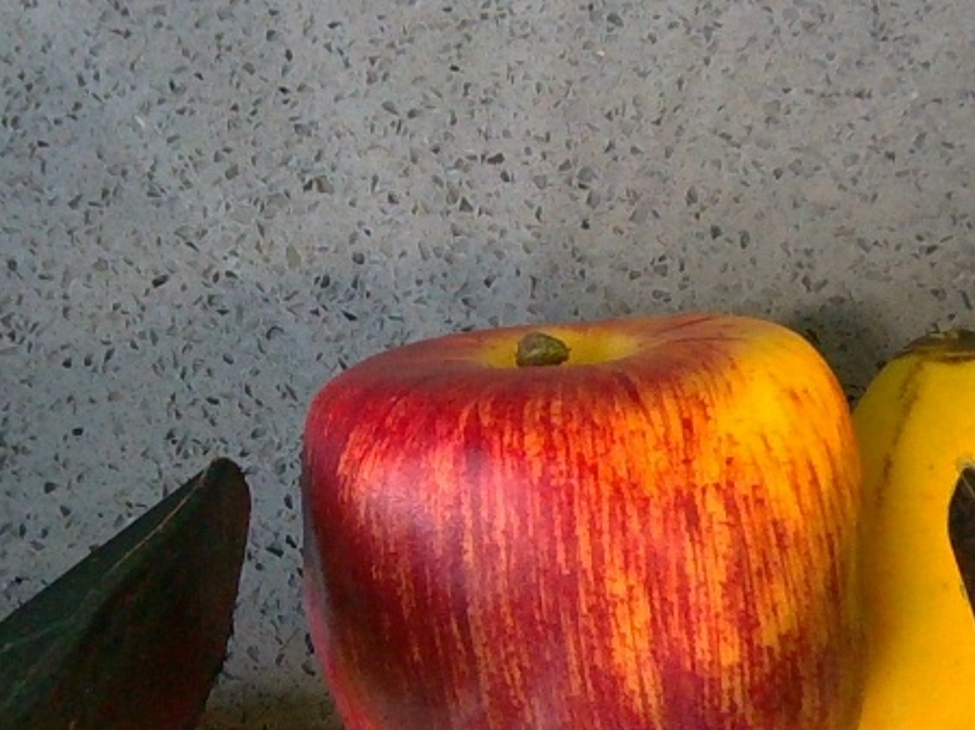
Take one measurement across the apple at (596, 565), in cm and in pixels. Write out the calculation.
Actual size: about 6.0 cm
Endpoints: (304, 565), (854, 565)
Size in pixels = 854 - 304 = 550 px
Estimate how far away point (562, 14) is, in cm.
18.3
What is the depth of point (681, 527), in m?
0.080
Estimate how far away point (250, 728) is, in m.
0.139
